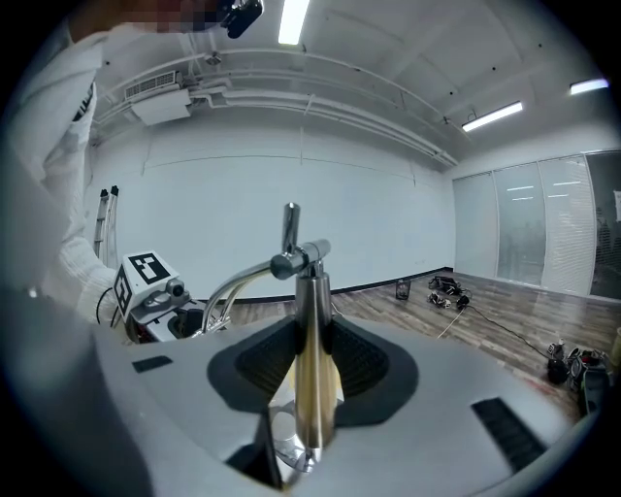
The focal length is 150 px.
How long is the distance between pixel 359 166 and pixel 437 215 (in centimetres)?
228.8

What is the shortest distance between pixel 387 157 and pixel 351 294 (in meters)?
2.730

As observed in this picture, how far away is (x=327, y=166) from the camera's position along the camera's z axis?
7.285ft

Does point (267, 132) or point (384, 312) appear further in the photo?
point (267, 132)

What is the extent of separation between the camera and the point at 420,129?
2.433 meters

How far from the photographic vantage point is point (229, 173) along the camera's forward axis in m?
1.880

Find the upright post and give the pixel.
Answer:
(312, 360)

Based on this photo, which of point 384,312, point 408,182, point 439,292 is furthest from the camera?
point 408,182

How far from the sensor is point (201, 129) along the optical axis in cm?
170.5

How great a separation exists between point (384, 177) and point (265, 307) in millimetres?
3048

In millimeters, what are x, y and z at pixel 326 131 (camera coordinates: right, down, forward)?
(251, -2036, 2196)

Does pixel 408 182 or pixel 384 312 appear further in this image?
pixel 408 182

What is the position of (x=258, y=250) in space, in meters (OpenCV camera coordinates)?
(-0.769, 0.064, 2.021)

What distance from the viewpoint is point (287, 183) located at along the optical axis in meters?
2.087

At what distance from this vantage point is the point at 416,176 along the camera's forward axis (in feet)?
8.825

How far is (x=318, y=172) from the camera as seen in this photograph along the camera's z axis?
219.1 centimetres

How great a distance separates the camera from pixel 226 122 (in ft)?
5.909

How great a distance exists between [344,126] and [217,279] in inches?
134.20
